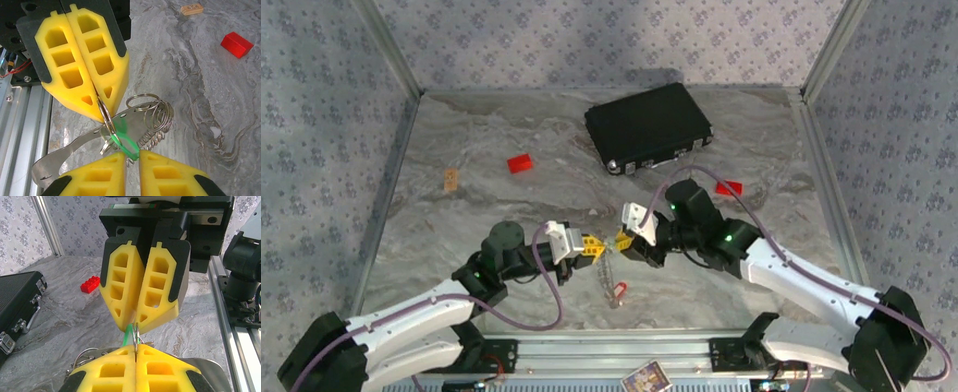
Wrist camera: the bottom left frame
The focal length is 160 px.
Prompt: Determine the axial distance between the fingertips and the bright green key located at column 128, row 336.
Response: 1.7 centimetres

